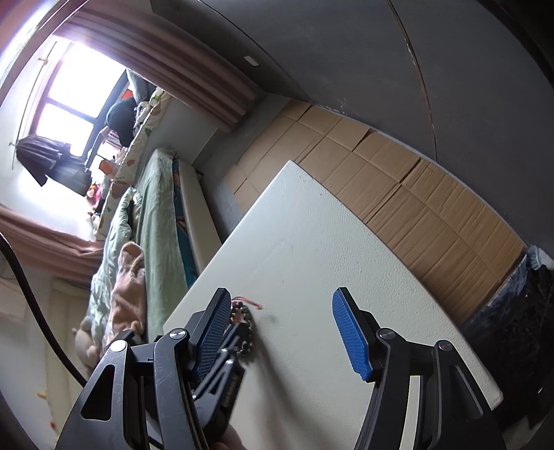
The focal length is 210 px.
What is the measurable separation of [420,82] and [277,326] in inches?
21.55

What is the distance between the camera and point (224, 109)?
51.03 inches

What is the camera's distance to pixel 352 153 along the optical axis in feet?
2.470

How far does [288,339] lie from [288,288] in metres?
0.056

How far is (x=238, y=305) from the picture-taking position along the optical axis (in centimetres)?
26.2

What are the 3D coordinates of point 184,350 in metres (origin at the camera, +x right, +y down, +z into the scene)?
(-0.038, 0.044, 0.070)

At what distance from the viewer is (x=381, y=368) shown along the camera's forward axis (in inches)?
2.41

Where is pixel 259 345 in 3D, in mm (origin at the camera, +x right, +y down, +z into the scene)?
(-24, 127, 230)

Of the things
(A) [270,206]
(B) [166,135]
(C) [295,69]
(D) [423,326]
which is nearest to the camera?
(D) [423,326]

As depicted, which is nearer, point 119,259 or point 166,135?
point 119,259

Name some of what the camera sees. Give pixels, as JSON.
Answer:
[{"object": "dark bag", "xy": [512, 318]}, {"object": "bracelet", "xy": [242, 318]}]

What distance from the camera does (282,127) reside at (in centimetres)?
110.6

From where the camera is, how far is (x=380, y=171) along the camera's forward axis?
25.90 inches

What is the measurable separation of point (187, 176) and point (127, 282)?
3.045 feet

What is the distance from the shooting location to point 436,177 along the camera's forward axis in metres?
0.519

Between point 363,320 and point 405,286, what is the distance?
9.0cm

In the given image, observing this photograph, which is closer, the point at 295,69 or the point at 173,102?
the point at 295,69

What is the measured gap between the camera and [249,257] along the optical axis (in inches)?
11.16
